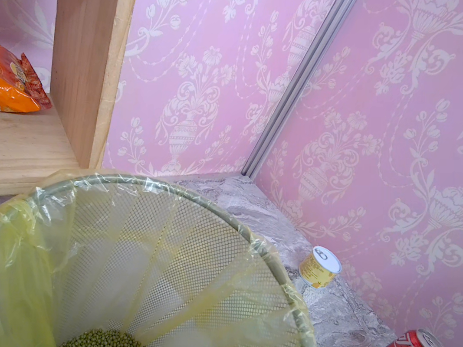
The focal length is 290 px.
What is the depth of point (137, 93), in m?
0.612
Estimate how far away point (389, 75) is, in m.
0.694
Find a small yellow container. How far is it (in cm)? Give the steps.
Location: (320, 268)
Endpoints: (306, 281), (332, 253)
Size in the image = sqrt((332 - 306)**2 + (281 - 253)**2) = 38 px
True size ~ 9.0 cm
Distance = focal length * true size / size in the image = 290 * 9.0 / 38 = 68.7 cm
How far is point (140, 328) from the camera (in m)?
0.391
